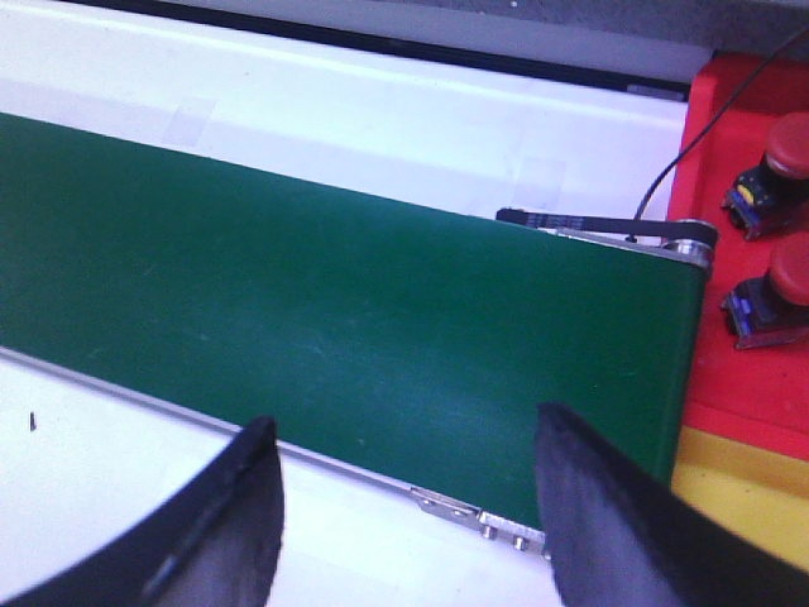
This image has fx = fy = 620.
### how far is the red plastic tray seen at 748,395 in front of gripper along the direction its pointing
About 215 mm, forward only.

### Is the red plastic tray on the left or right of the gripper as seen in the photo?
Looks like right.

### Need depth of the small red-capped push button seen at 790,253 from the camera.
Around 310 mm.

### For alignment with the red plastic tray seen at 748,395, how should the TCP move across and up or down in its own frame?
Move the gripper 193 mm right and 110 mm down.

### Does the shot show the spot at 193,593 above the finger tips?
No.

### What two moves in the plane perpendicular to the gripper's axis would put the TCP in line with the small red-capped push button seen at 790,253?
It's 188 mm right and 21 mm down.

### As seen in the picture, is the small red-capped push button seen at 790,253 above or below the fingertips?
In the picture, the small red-capped push button seen at 790,253 is above the fingertips.

